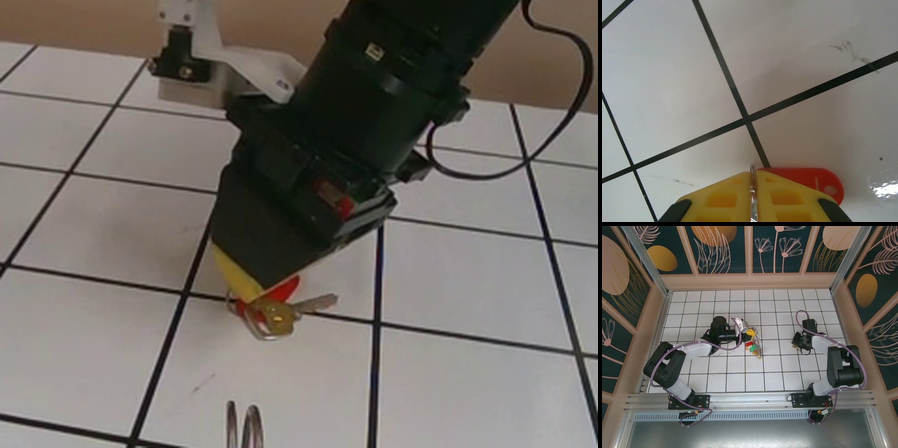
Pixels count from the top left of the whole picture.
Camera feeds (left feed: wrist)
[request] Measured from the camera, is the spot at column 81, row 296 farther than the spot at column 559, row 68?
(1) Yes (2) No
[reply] (2) No
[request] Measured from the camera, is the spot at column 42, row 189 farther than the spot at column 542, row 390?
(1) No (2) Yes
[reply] (2) Yes
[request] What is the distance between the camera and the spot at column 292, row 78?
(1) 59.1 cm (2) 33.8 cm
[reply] (2) 33.8 cm
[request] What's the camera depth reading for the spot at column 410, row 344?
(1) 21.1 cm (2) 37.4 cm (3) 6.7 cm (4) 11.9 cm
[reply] (2) 37.4 cm
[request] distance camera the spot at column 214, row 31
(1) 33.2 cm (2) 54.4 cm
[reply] (1) 33.2 cm
